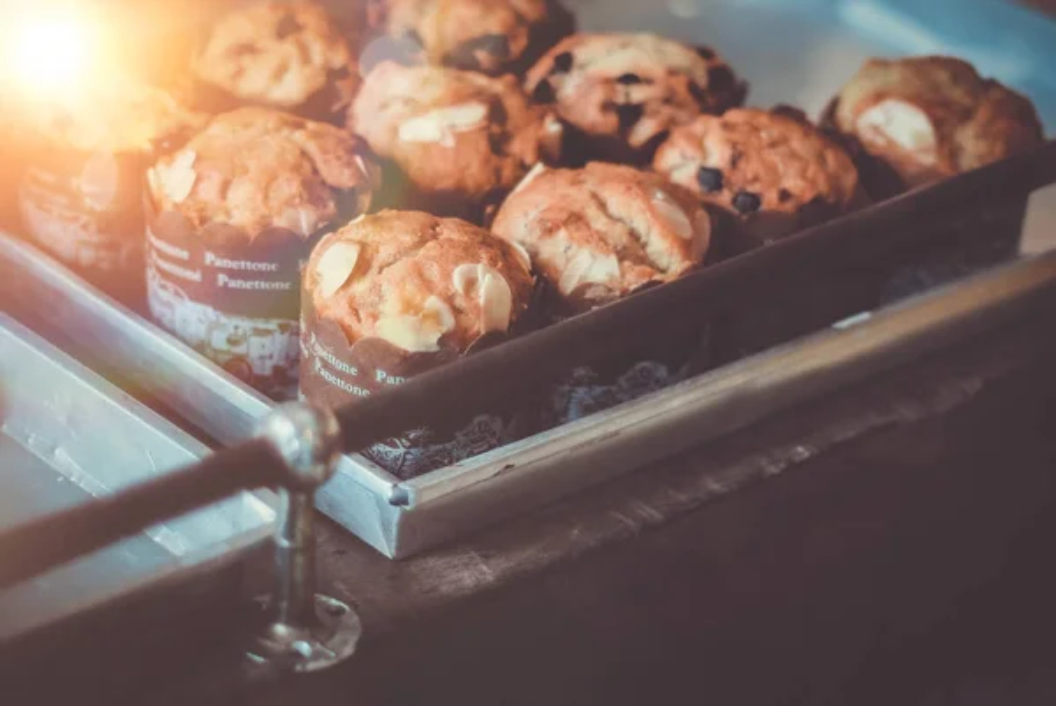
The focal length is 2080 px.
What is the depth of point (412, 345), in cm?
60.3
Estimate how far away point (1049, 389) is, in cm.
73.4
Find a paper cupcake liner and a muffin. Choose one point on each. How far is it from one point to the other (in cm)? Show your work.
Paper cupcake liner: pixel (395, 368), depth ≈ 60.1 cm
Muffin: pixel (249, 235), depth ≈ 64.6 cm
Gap in the image plane ≈ 6.4 cm
Depth gap = 64.6 - 60.1 = 4.5 cm
Distance = √(gap in the image plane² + depth gap²) = √(6.4² + 4.5²) = 7.8 cm
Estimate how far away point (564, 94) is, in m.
0.78
